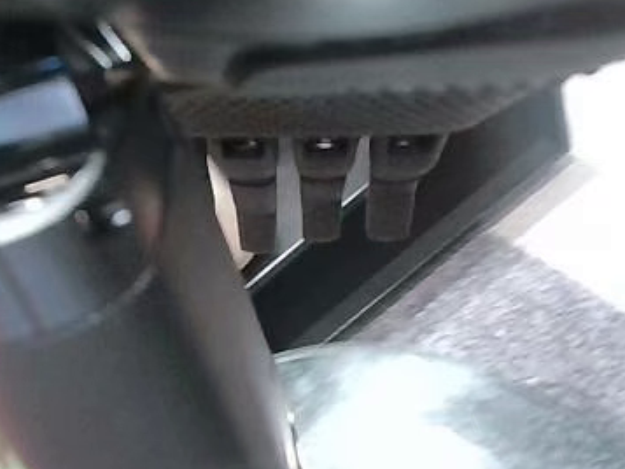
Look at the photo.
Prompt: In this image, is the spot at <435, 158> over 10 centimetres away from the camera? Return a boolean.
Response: true

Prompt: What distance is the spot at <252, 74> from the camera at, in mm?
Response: The depth is 56 millimetres.

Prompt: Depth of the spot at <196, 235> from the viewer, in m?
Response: Close to 0.062 metres.

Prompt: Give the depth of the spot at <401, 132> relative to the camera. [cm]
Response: Its depth is about 7.9 centimetres.

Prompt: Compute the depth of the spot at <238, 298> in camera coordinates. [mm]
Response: That's 71 millimetres.

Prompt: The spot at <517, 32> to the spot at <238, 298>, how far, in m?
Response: Estimated: 0.044 metres.

